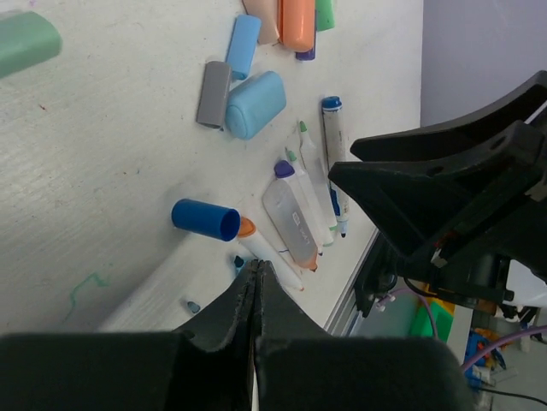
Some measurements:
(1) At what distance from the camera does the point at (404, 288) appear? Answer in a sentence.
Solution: Measured from the camera, the point at (404, 288) is 60.8 cm away.
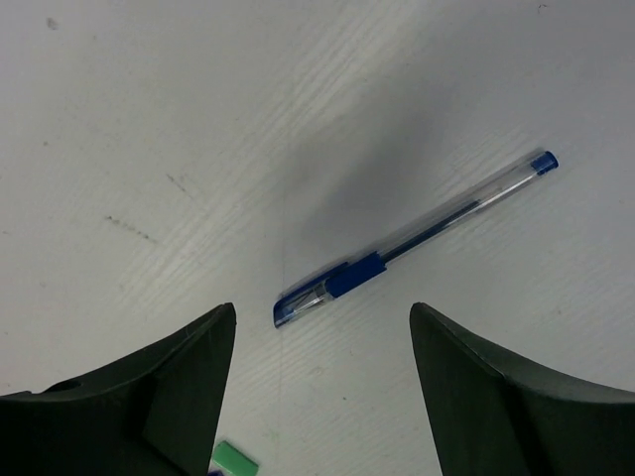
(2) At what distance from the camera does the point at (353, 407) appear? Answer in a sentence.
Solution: Measured from the camera, the point at (353, 407) is 22.3 cm away.
